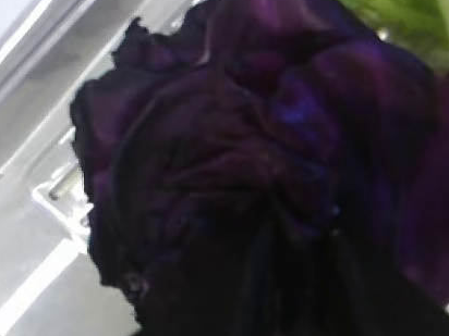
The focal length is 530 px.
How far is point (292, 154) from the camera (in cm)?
10.3
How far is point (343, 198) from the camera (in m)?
0.104
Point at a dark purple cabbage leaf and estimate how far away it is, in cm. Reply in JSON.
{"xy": [268, 115], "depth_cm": 10.3}
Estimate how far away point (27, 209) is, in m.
0.145
